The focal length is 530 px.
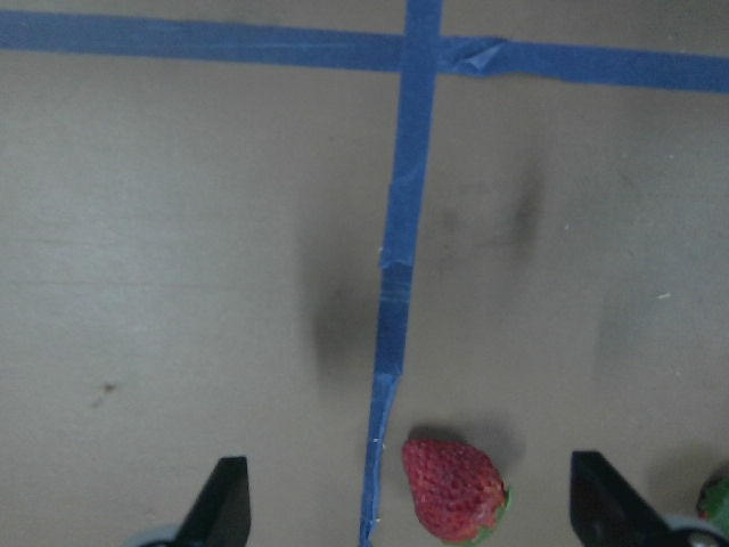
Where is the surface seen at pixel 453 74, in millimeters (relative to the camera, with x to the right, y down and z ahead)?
(25, -57, 151)

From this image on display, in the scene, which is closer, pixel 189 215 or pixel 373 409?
pixel 189 215

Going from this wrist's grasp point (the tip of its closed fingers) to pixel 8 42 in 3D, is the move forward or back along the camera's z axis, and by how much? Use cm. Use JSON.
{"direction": "back", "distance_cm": 1.9}

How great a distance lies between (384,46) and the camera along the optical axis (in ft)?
0.48

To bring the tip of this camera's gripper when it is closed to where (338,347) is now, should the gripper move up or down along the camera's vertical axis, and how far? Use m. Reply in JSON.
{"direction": "up", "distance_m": 0.034}

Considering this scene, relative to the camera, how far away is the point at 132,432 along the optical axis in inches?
7.11

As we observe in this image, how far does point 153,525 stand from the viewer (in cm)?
19.3

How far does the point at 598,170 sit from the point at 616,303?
4.6 cm

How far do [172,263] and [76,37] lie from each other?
6.7cm

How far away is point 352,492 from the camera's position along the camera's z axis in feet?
0.64

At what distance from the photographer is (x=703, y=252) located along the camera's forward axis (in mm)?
172

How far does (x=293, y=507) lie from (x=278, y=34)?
159 mm

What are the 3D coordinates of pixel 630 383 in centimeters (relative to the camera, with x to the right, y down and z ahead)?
(9.3, 3.8, 18.6)

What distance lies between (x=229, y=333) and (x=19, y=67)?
95 millimetres

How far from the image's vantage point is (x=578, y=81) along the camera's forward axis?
0.15 meters

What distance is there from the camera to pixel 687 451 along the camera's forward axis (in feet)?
0.65

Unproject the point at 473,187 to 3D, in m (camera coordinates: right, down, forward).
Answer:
(0.033, -0.027, 0.161)

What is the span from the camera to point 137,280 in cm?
16.4

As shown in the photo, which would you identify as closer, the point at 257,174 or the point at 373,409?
the point at 257,174

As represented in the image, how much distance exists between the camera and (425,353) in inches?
7.01

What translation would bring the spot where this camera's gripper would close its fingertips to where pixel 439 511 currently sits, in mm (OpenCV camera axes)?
(11, 17, 7)

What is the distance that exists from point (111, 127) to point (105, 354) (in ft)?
0.24

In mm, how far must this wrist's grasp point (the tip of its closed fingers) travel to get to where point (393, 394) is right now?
28

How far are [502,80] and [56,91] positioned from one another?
126 millimetres

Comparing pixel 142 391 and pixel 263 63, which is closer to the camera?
pixel 263 63
